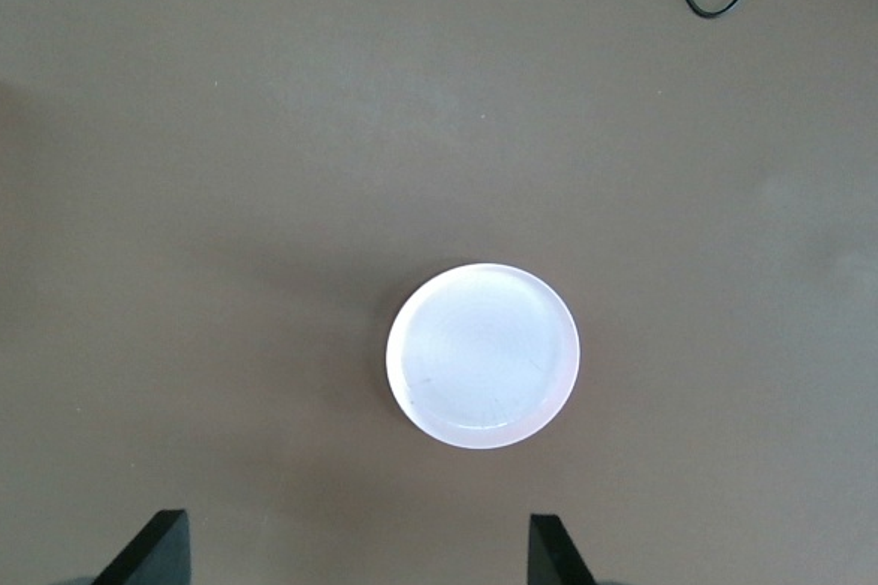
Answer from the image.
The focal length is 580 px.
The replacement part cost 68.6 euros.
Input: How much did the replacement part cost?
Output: 68.6 euros
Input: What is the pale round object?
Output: It looks like a shallow dish or small plate.
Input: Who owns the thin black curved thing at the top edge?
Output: I can't tell who owns it from the photo.
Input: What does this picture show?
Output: A shallow white dish sits on a plain brownish-grey surface, with two dark gripper fingers at the bottom edge and a bit of something thin and black at the top.
Input: What about the pale pink plate at 485,355, within 30 cm of the jaw tips?
Output: no
